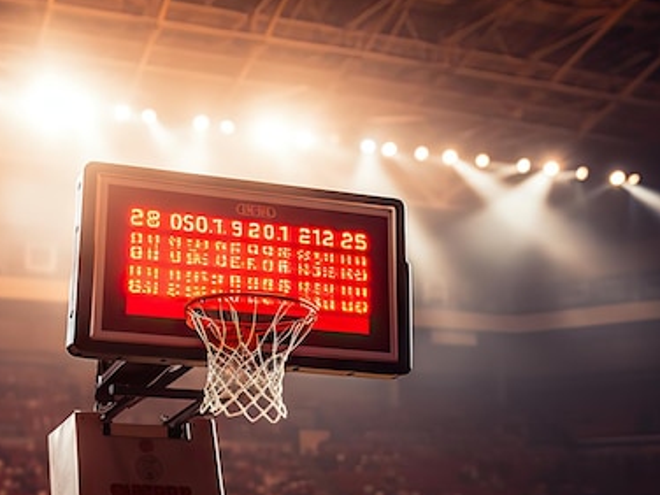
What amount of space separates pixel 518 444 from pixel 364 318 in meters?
14.2

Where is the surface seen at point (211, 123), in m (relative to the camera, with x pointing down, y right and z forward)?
(-1.69, -1.62, 14.17)

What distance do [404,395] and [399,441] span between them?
144 cm

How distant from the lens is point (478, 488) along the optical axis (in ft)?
54.3

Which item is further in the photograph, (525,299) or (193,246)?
(525,299)

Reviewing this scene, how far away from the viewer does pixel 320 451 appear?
658 inches

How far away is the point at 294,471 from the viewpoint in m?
16.0

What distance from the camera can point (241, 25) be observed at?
12.2 meters

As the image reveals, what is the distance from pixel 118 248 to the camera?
3.80m

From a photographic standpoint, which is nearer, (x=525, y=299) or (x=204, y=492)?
(x=204, y=492)

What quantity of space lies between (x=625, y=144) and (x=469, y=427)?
219 inches

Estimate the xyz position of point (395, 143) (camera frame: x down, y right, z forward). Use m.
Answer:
(-1.49, 0.94, 14.94)

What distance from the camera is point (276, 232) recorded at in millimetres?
4135

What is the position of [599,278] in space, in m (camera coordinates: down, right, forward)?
(0.53, 4.61, 18.10)

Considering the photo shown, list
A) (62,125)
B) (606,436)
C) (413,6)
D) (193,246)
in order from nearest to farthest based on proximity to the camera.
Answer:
(193,246)
(413,6)
(62,125)
(606,436)

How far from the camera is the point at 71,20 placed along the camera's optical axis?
11.8 meters

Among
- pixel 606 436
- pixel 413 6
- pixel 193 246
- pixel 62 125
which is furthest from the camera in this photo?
pixel 606 436

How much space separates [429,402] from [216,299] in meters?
15.0

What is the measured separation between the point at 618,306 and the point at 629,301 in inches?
7.5

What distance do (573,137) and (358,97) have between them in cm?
353

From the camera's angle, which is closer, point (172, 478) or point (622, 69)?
point (172, 478)

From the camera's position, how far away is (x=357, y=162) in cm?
1617

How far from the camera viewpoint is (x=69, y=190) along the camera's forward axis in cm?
1594
